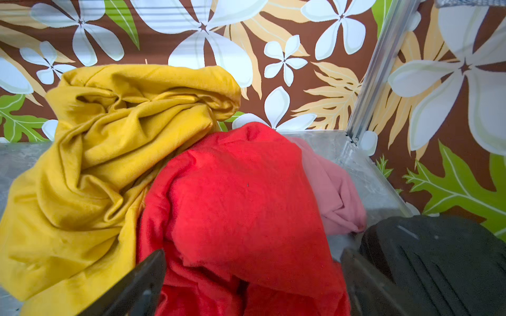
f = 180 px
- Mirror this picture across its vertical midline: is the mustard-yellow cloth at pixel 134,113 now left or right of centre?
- right
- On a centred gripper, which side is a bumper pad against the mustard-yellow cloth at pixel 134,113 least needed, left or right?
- right
